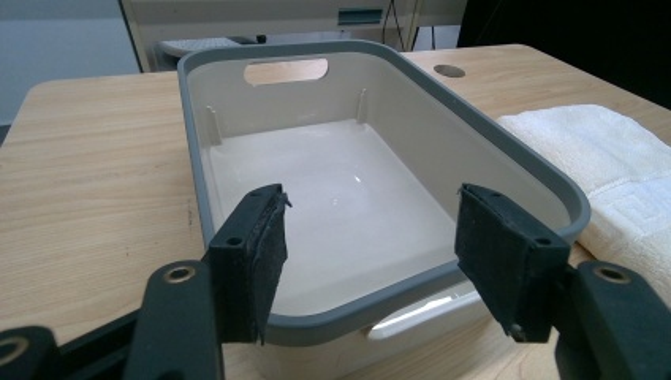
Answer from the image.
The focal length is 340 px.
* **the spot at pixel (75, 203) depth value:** 268 millimeters
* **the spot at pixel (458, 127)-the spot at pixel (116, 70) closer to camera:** The spot at pixel (458, 127)
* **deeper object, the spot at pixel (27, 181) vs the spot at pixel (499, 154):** The spot at pixel (27, 181)
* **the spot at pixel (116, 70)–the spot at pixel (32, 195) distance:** 1160 millimeters
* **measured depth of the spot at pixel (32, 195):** 272 millimeters
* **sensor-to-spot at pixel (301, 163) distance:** 324 millimeters
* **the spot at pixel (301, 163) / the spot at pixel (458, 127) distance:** 142 millimeters
